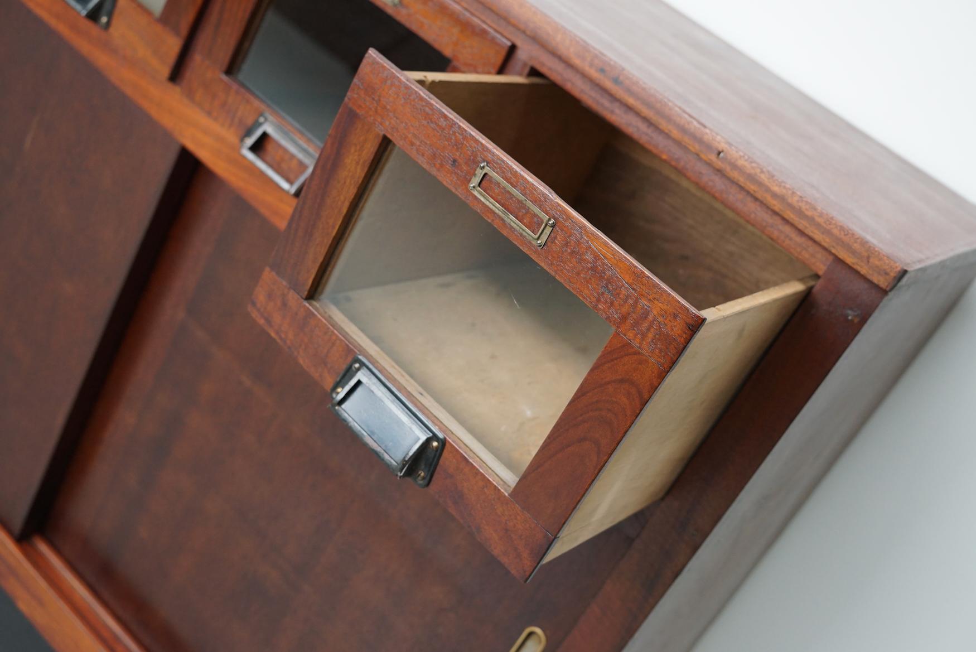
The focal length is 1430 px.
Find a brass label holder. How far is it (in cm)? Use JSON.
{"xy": [505, 214], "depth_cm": 88.3}
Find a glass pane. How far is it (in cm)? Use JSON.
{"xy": [462, 315], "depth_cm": 104.4}
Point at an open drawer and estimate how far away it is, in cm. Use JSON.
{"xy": [517, 302], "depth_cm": 99.8}
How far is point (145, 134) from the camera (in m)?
1.258
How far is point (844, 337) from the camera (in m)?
0.917
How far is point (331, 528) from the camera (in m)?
1.214
